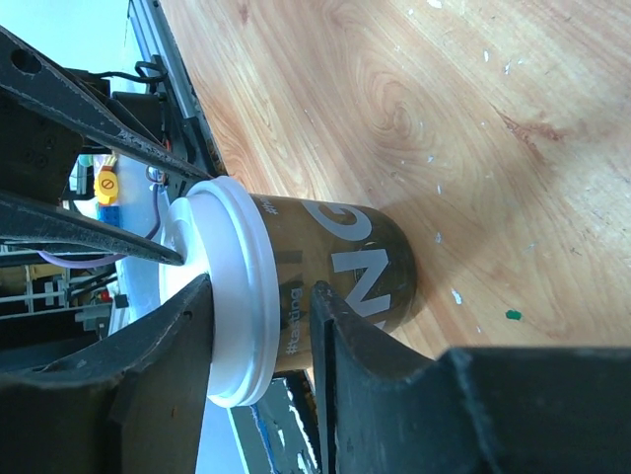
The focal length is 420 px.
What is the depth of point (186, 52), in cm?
46.4
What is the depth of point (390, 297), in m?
0.18
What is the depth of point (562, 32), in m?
0.14
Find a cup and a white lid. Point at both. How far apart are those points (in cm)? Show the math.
Cup: at (270, 244), depth: about 14.5 cm
White lid: at (215, 231), depth: about 14.2 cm
Difference in the image plane: about 1.9 cm
Depth difference = 14.5 - 14.2 = 0.3 cm
Straight-line distance = sqrt(difference in the image plane^2 + depth difference^2) = sqrt(1.9^2 + 0.3^2) = 1.9 cm
